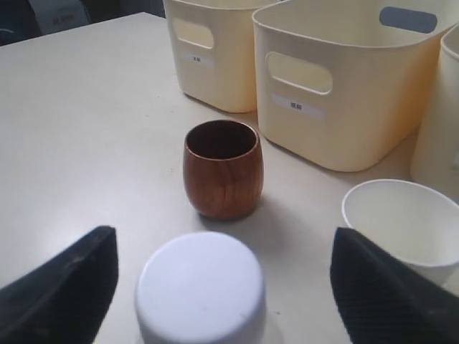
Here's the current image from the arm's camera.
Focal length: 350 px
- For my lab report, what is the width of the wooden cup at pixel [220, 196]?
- 3 in
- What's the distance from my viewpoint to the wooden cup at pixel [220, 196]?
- 12 in
